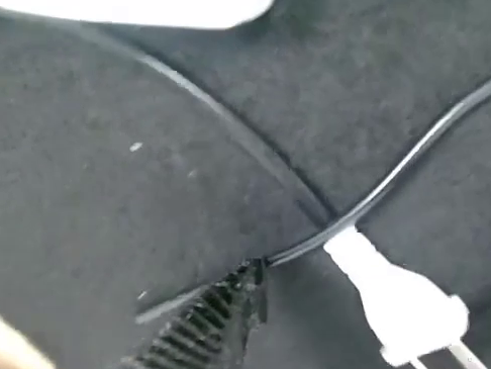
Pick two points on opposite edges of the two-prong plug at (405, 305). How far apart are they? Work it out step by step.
Real span: about 2.2 cm
Opposite edges: (369, 325), (439, 288)
Span in the image = sqrt((439 - 369)^2 + (325 - 288)^2) = 79 px
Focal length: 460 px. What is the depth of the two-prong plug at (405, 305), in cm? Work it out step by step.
Distance = focal length * real span / span in the image = 460 * 2.2 / 79 = 12.8 cm
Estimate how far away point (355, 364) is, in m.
0.14
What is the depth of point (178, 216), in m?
0.12
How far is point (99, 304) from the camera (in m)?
0.14
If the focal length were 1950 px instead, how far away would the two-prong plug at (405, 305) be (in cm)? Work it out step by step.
Distance = focal length * real span / span in the image = 1950 * 2.2 / 79 = 54.3 cm
